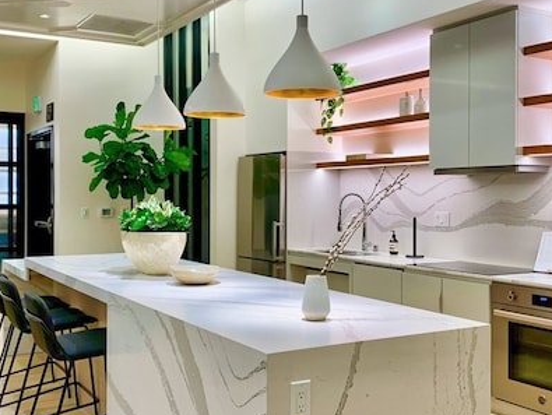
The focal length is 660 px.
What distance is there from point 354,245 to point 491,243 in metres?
1.54

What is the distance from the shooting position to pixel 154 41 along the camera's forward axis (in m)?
7.35

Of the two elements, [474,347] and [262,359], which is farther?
[474,347]

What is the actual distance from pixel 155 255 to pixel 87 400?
1277mm

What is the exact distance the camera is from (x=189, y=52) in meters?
7.25

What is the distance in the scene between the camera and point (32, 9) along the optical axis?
19.7ft

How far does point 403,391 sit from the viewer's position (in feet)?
7.37

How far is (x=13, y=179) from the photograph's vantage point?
878cm

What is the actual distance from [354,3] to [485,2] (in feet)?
4.66

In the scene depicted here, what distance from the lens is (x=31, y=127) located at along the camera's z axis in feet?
28.1

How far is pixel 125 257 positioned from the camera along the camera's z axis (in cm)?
496

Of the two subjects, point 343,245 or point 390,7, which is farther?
point 390,7

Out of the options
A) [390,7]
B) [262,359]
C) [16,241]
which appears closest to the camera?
[262,359]

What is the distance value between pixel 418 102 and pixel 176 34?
3.31 m

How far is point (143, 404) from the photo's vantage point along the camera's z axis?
2.87 metres

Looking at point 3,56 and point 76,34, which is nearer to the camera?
point 76,34

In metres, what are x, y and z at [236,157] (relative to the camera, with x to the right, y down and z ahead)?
(-0.41, -0.53, 6.92)

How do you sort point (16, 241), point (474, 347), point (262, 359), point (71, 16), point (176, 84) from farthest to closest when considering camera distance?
point (16, 241)
point (176, 84)
point (71, 16)
point (474, 347)
point (262, 359)

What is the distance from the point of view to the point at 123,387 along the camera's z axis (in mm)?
3053

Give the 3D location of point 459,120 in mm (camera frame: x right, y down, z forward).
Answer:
(1258, -595, 4522)

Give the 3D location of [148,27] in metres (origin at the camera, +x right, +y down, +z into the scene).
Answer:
(-1.28, -1.81, 6.68)

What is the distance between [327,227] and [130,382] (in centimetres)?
361

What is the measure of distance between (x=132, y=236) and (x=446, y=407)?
7.53 ft
